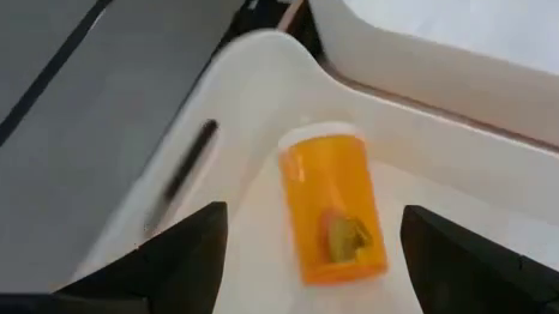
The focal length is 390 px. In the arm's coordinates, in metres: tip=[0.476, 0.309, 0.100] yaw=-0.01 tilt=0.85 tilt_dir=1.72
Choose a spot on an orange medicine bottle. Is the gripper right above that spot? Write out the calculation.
Orange medicine bottle: at (328, 181)
Going straight down, the gripper lands at: (332, 269)
Offset right in the picture ≈ 0.001 m
Offset up in the picture ≈ 0.036 m
Picture right, in the arm's axes = (cos(yaw), sin(yaw)) = (cos(-0.01), sin(-0.01)) = (1.000, -0.010)
Picture up, in the arm's axes = (-sin(yaw), cos(yaw)) = (0.010, 1.000)
Move = offset right * picture right + offset up * picture up = 0.001 * (1.000, -0.010) + 0.036 * (0.010, 1.000) = (0.001, 0.036) m
Goal = tip + move = (0.476, 0.309) + (0.001, 0.036) = (0.477, 0.345) m
Distance to move = sqrt(0.001^2 + 0.036^2) = 0.036 m
Lined up (within 0.02 m)? 0.036 >= 0.02, so no
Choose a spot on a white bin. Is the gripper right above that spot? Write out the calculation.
White bin: at (500, 26)
Going straight down, the gripper lands at: (332, 269)
Offset right in the picture ≈ 0.108 m
Offset up in the picture ≈ 0.143 m
Picture right, in the arm's axes = (cos(yaw), sin(yaw)) = (cos(-0.01), sin(-0.01)) = (1.000, -0.010)
Picture up, in the arm's axes = (-sin(yaw), cos(yaw)) = (0.010, 1.000)
Move = offset right * picture right + offset up * picture up = 0.108 * (1.000, -0.010) + 0.143 * (0.010, 1.000) = (0.109, 0.142) m
Goal = tip + move = (0.476, 0.309) + (0.109, 0.142) = (0.585, 0.451) m
Distance to move = sqrt(0.109^2 + 0.142^2) = 0.179 m
Lined up (within 0.02 m)? 0.179 >= 0.02, so no
